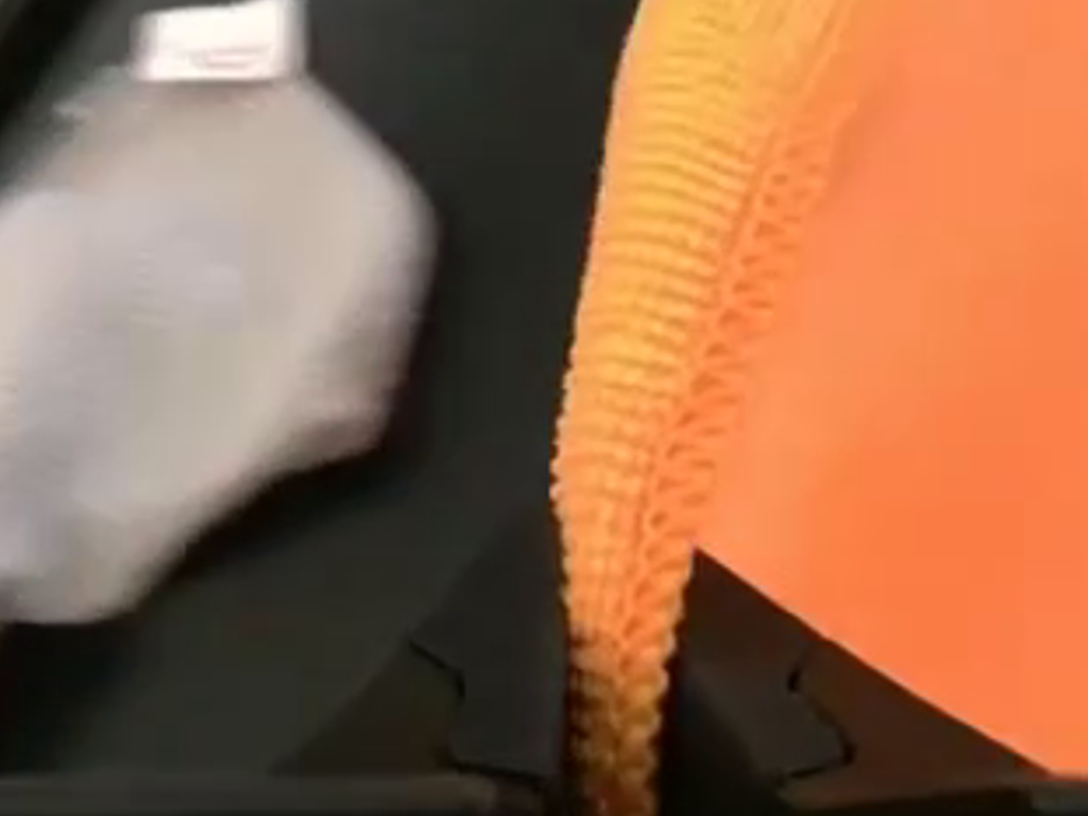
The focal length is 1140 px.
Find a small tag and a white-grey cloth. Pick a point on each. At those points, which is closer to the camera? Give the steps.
Small tag: pixel (222, 43), depth ≈ 37.5 cm
White-grey cloth: pixel (141, 344), depth ≈ 32.8 cm
Comparison: 32.8 < 37.5
Closer: white-grey cloth
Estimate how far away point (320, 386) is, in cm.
28.6
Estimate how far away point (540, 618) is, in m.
0.078
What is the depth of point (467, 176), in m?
0.326
